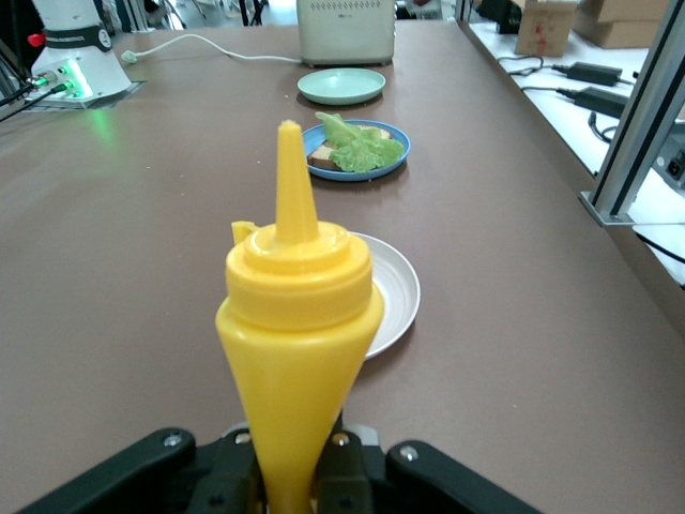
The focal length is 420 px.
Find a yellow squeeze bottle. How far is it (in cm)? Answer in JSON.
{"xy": [299, 310], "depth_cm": 9.3}
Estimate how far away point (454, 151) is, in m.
0.723
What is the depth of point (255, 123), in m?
0.842
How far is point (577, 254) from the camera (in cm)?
50.9
